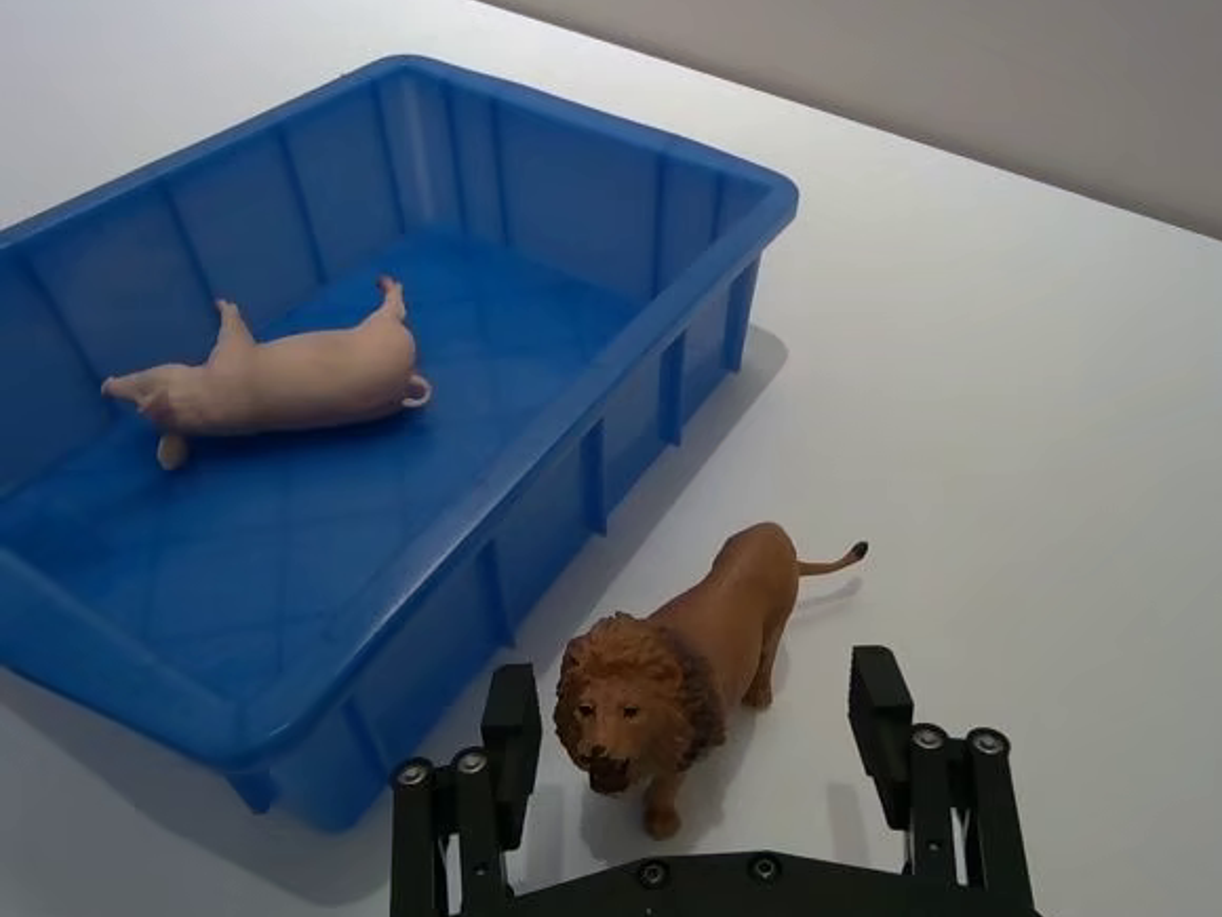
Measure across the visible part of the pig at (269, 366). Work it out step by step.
Actual size ≈ 8.7 cm
Edges: (128, 402), (412, 331)
Size in pixels = √((412 - 128)² + (402 - 331)²) = 293 px
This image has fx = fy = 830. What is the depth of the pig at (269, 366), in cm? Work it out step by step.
Distance = focal length × actual size / size in pixels = 830 × 8.7 / 293 = 24.6 cm
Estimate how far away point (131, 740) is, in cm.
20.9
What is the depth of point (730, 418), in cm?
30.4
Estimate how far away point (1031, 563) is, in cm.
26.7
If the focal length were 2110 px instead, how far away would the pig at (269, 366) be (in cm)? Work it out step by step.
Distance = focal length × actual size / size in pixels = 2110 × 8.7 / 293 = 62.7 cm
